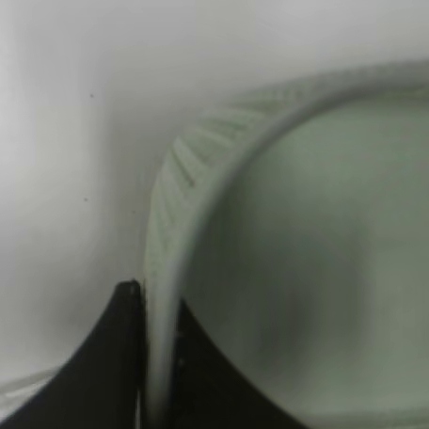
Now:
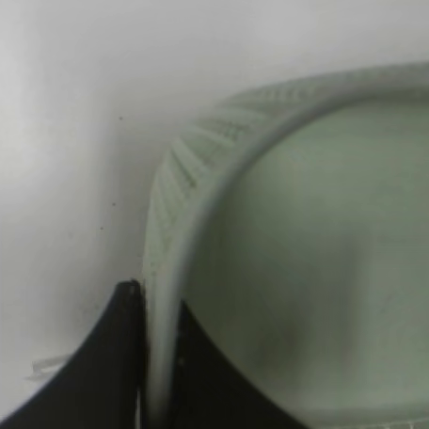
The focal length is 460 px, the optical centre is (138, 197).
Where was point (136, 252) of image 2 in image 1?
[120, 255]
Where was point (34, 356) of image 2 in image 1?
[2, 376]
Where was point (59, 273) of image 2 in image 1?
[28, 281]
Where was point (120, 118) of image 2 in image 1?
[95, 92]
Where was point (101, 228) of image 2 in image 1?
[76, 227]
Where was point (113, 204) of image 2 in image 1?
[90, 199]
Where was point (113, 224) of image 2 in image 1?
[90, 222]
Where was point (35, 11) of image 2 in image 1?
out of view
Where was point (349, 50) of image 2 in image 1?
[380, 2]
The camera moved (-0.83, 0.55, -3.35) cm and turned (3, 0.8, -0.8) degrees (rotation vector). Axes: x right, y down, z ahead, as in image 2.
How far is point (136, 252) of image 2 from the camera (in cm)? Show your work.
Match in image 1: (120, 255)
Lens distortion: small
Corrected for the turn = (120, 255) rotated by (-3, -0.8, 0.8) degrees = (112, 279)
Parallax in y = 279 − 252 = 27 px
Pixels from centre = 279 − 197 = 82 px
Depth = (focal length × move down − pixels from centre × move ahead) / parallax = (460 × 0.55 − 82 × (-3.35)) / 27 = (253 − (-274.7)) / 27 = 527.7 / 27 = 19.5 cm
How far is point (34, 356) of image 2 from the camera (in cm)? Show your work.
Match in image 1: (2, 376)
Lens distortion: small
Corrected for the turn = (2, 376) rotated by (-3, -0.8, 0.8) degrees = (-11, 403)
Parallax in y = 403 − 356 = 47 px
Pixels from centre = 403 − 197 = 206 px
Depth = (focal length × move down − pixels from centre × move ahead) / parallax = (460 × 0.55 − 206 × (-3.35)) / 47 = (253 − (-690.1)) / 47 = 943.1 / 47 = 20.1 cm
